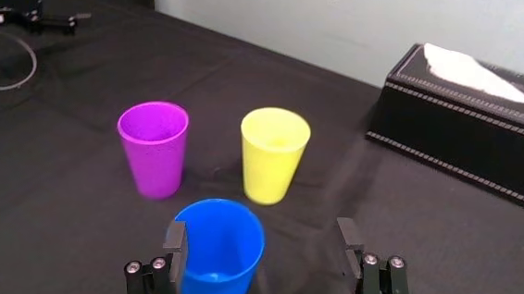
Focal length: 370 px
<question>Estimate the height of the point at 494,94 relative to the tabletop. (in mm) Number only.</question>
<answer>96</answer>
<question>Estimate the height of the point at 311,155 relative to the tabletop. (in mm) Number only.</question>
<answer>0</answer>
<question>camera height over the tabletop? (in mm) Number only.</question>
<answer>286</answer>
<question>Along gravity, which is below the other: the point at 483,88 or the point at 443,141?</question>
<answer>point at 443,141</answer>
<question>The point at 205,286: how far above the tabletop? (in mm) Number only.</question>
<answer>72</answer>
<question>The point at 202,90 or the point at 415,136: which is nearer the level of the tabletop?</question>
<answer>point at 202,90</answer>
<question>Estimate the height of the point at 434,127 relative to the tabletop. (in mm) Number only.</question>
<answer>54</answer>
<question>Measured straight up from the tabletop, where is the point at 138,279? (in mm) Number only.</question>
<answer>159</answer>
